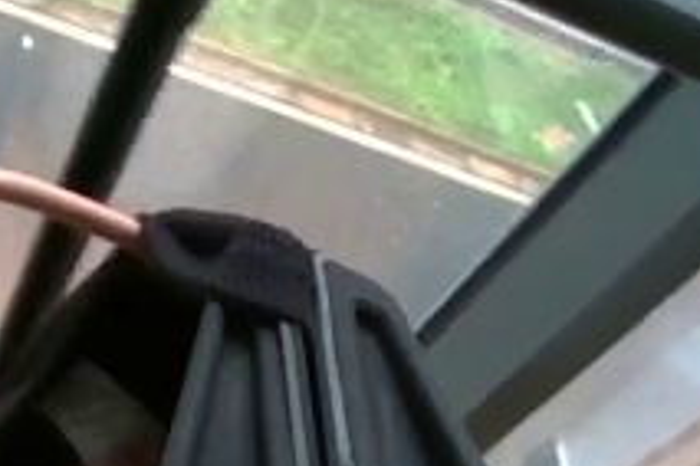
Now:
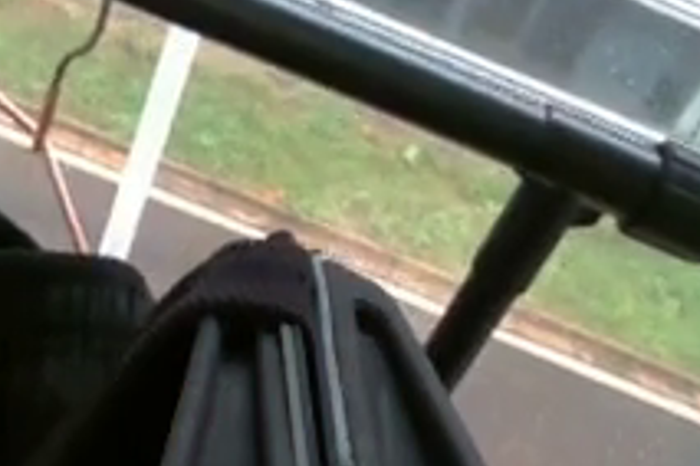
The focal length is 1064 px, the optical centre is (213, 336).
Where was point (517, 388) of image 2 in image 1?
[285, 156]
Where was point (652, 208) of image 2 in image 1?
out of view
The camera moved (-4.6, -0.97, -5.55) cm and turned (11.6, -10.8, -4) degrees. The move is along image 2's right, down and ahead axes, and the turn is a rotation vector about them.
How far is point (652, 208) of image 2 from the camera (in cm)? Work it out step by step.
Match in image 1: out of view, so can't triangulate
Estimated depth ≈ 31.7 cm
